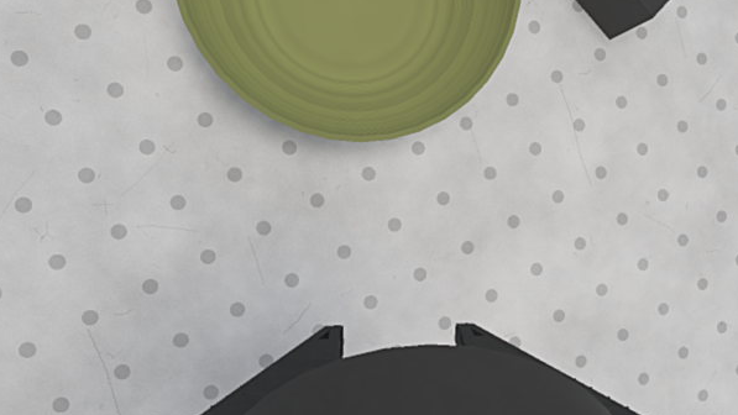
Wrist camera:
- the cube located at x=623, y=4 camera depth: 27.7 centimeters
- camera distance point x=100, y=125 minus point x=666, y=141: -5.6 centimeters
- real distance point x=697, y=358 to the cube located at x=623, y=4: 23.7 centimeters
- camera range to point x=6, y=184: 25.3 centimeters
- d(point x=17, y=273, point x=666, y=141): 39.2 centimeters
